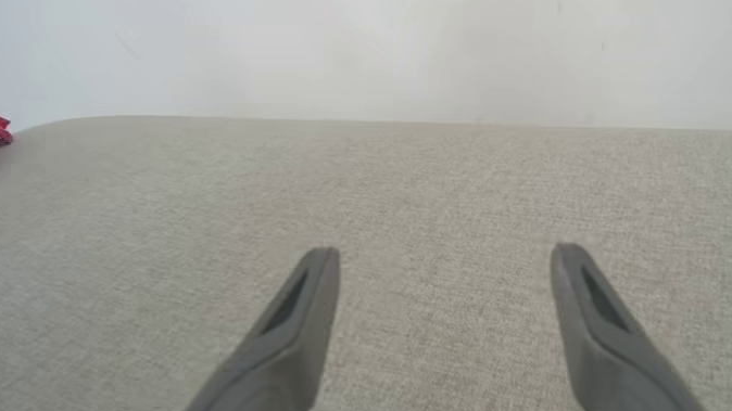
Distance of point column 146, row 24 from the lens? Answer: about 69 centimeters
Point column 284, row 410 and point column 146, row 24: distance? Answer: about 70 centimeters
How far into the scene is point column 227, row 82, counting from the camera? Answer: about 67 centimeters
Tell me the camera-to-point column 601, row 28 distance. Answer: about 42 centimeters
